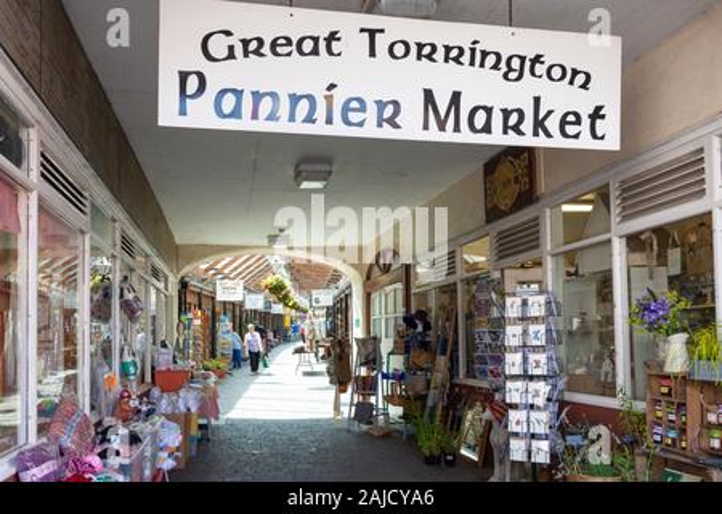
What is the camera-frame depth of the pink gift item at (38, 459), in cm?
341.0
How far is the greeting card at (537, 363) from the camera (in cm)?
548.0
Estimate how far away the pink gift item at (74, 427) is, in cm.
396.9
